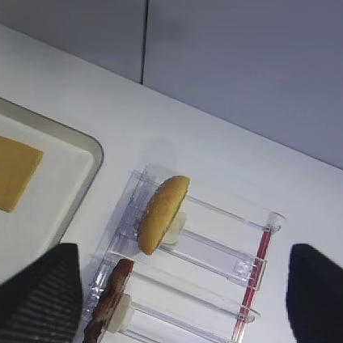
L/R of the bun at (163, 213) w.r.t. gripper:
left
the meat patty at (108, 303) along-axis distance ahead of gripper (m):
0.185
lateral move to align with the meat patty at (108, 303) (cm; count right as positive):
-6.9
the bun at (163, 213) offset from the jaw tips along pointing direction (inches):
9.7
